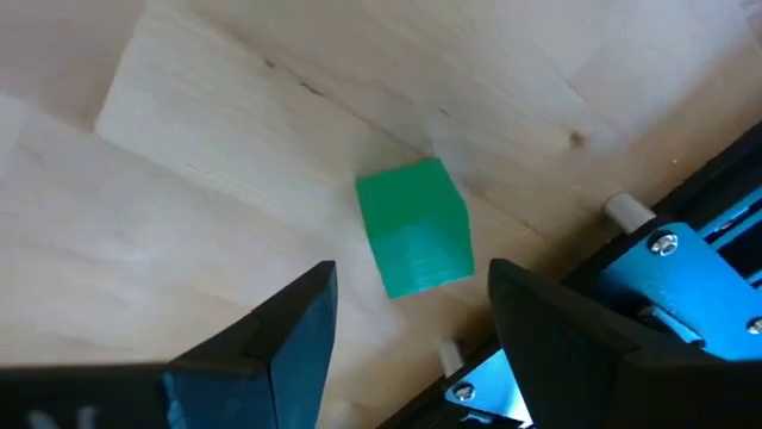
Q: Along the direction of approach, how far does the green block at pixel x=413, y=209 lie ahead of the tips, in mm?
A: 19
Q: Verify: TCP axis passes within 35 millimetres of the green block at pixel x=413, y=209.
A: yes
